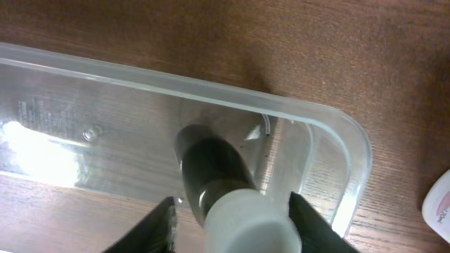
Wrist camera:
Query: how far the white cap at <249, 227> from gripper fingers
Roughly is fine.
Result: 0.03 m
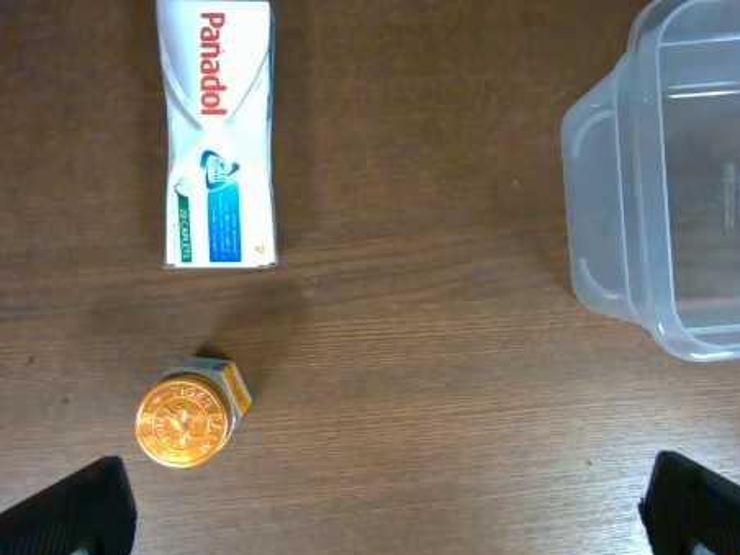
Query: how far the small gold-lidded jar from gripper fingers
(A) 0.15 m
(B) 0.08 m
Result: A
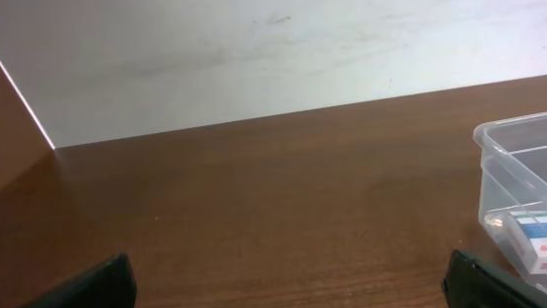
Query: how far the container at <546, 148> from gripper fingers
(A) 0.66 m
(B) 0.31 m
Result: B
